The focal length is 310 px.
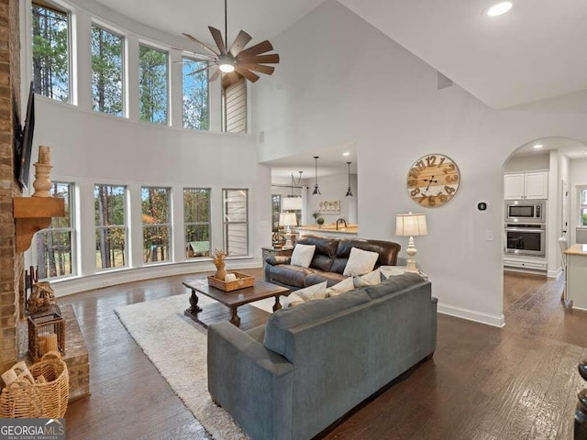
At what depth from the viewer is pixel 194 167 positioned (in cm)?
743

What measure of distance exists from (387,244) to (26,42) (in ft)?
20.4

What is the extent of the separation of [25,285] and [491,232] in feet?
18.2

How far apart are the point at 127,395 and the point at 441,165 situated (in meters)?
4.61

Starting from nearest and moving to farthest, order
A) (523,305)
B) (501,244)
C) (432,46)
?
(432,46)
(501,244)
(523,305)

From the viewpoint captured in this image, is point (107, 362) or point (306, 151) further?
point (306, 151)

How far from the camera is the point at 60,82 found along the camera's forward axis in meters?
5.45

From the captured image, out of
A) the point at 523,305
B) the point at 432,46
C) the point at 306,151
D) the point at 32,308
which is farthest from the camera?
the point at 306,151

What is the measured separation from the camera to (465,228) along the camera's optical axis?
429 centimetres

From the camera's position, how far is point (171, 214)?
716 cm

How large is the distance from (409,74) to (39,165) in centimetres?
479

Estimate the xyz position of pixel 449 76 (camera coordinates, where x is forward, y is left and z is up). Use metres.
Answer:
(3.05, -1.56, 1.43)

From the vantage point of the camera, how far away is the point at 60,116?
5.30 meters

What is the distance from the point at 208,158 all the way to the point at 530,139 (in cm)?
634

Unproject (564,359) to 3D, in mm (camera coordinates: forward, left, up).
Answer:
(3088, -2735, -1411)

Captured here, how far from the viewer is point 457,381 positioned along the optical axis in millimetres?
2688

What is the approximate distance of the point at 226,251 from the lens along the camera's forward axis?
8031 mm

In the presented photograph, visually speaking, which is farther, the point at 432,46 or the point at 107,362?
the point at 107,362

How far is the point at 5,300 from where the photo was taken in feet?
6.74

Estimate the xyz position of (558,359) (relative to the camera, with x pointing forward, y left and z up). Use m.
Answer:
(3.09, -2.67, -1.41)

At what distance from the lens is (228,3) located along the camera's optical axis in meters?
5.95

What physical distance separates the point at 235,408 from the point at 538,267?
7.52m

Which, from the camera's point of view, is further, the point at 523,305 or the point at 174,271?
the point at 174,271
